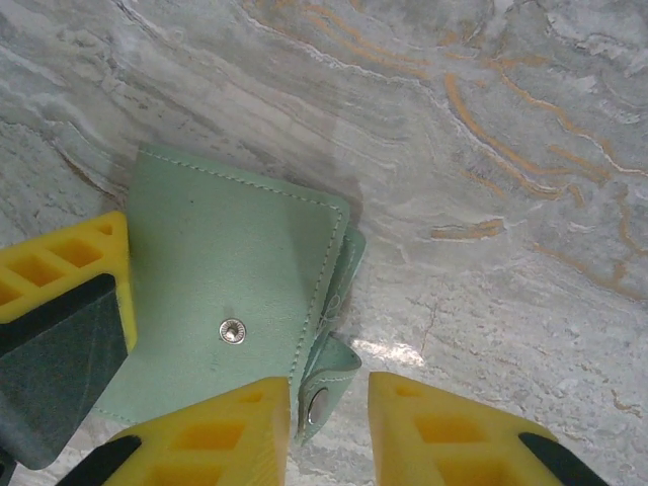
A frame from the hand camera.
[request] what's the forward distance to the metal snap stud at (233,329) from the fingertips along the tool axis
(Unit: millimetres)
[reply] Approximately 39 millimetres.
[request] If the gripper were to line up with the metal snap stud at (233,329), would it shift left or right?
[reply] Going by the photo, left.
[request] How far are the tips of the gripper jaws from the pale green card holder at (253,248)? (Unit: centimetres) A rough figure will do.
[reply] Around 5 centimetres to the pale green card holder at (253,248).
